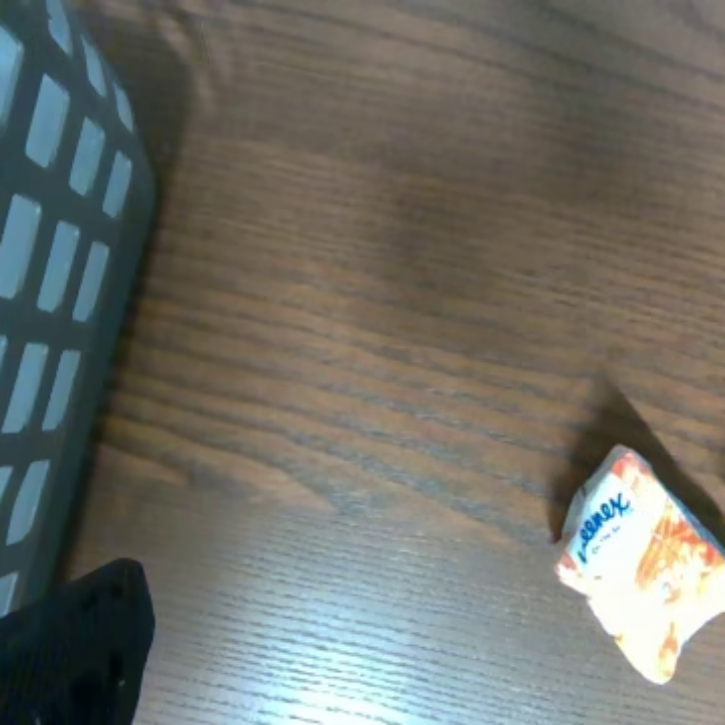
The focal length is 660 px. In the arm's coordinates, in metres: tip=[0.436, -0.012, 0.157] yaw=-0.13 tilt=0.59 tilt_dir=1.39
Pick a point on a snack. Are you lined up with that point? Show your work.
Snack: at (647, 564)
Where the gripper would land: (444, 505)
Gap right in the image ≈ 0.067 m
Gap up in the image ≈ -0.016 m
Image right, in the arm's axes = (cos(yaw), sin(yaw)) = (cos(-0.13), sin(-0.13)) = (0.992, -0.130)
Image up, in the arm's axes = (-sin(yaw), cos(yaw)) = (0.130, 0.992)
Move = gap right · image right + gap up · image up = 0.067 · (0.992, -0.130) + (-0.016) · (0.130, 0.992) = (0.064, -0.025) m
Target = tip + move = (0.436, -0.012) + (0.064, -0.025) = (0.500, -0.037) m
Distance to move = √(0.064² + (-0.025)²) = 0.069 m
Lined up (within 0.02 m)? 0.069 ≥ 0.02, so no
